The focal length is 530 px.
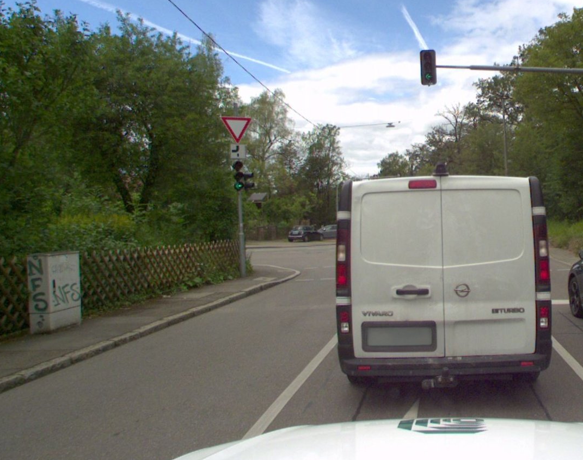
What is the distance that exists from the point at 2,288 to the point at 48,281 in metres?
0.51

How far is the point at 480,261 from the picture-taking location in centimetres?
417

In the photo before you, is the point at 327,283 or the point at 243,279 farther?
the point at 243,279

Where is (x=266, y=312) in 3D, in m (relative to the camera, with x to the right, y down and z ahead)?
(-0.34, 1.48, 10.04)

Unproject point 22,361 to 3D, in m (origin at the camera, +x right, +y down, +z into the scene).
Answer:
(-2.90, 1.47, 7.10)

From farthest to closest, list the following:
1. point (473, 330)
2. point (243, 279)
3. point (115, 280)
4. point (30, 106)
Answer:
point (243, 279) → point (115, 280) → point (30, 106) → point (473, 330)

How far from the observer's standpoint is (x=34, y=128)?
8.81 meters

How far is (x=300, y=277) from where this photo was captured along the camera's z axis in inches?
648

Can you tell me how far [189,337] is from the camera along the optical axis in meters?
8.21

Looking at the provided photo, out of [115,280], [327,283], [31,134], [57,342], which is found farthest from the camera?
[327,283]

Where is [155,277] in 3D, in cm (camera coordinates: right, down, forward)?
(-259, 95, 1208)

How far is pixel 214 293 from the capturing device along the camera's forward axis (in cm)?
1242

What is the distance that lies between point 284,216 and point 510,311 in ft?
165

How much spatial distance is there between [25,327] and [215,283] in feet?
18.4

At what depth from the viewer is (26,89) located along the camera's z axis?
849cm

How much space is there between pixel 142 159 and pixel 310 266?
23.7 feet

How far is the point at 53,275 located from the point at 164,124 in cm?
757

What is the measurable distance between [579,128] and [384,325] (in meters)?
30.2

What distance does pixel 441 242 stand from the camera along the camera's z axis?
13.9 feet

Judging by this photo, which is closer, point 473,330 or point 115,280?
point 473,330

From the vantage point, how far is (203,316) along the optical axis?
10.2 m

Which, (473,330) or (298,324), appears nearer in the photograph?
(473,330)

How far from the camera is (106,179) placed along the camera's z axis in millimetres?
15114
